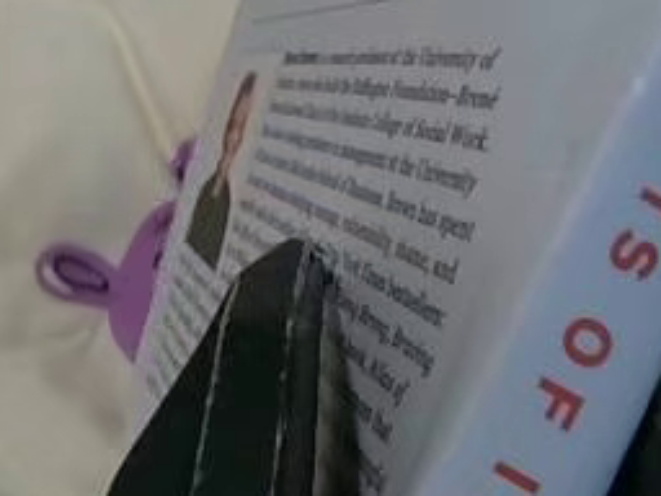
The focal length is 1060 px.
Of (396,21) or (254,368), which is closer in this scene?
(254,368)

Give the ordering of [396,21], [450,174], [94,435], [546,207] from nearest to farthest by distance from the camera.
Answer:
[546,207] < [450,174] < [396,21] < [94,435]

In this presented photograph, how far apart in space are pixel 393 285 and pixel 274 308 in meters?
0.012

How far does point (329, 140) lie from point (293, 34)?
4.1 centimetres

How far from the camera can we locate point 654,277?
2.79 inches

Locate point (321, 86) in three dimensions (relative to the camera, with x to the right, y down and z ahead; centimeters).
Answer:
(-0.1, -2.2, 14.5)

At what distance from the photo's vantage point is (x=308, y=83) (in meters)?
0.151

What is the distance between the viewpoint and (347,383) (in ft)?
0.341

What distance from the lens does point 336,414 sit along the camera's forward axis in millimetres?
103

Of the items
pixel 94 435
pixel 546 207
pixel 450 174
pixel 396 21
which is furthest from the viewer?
pixel 94 435

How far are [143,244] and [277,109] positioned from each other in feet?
0.511

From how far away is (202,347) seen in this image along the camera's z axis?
91mm

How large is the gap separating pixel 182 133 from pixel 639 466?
10.42 inches

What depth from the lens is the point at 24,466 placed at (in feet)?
0.825

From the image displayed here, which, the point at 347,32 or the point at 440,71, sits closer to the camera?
the point at 440,71

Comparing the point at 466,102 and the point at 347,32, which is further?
the point at 347,32

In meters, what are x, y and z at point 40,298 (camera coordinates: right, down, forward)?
(-0.077, 0.013, 0.289)

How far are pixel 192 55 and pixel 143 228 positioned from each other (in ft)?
0.210

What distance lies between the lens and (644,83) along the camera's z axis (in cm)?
7.2

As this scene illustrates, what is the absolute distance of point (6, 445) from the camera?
25.3cm

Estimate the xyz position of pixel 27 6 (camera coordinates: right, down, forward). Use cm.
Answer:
(-10.3, -8.2, 36.1)

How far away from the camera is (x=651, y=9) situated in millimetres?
76
